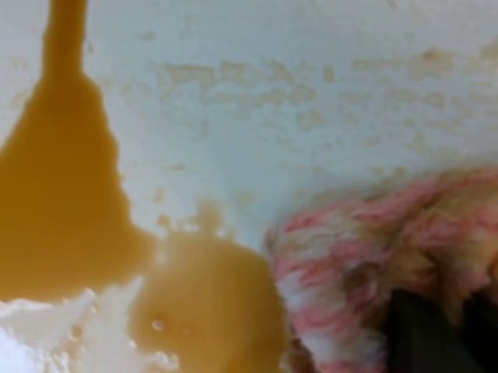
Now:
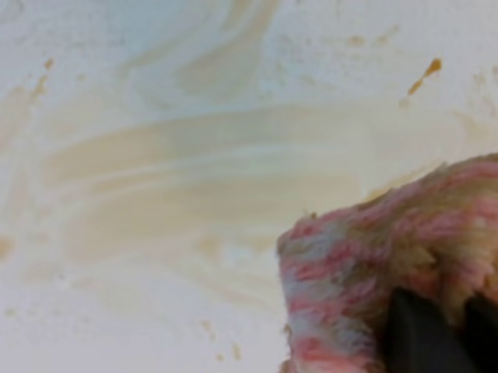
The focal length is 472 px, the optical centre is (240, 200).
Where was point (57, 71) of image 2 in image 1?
out of view
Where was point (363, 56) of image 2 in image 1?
[492, 80]
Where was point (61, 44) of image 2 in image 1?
out of view
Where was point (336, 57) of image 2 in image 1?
[428, 90]
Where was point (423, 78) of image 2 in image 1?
out of view
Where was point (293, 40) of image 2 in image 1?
[326, 55]
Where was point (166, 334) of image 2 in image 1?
out of view
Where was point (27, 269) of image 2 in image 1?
out of view
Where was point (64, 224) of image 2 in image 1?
out of view
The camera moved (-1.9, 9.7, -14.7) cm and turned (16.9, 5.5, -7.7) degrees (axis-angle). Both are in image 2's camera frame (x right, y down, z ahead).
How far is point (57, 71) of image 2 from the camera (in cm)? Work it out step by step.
Match in image 1: out of view, so can't triangulate
Depth ≈ 29.2 cm
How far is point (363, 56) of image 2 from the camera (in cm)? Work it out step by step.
Match in image 1: (492, 80)
Lens distortion: small
Corrected for the turn = (492, 80) rotated by (-16.9, -5.5, 7.7) degrees = (436, 253)
Parallax in y = 253 - 56 = 197 px
Pixels from centre = 253 - 200 = 53 px
Depth = (focal length × move down - pixels from centre × move ahead) / parallax = (472 × 9.7 - 53 × (-14.7)) / 197 = (4578.4 - (-779.1)) / 197 = 5357.5 / 197 = 27.2 cm
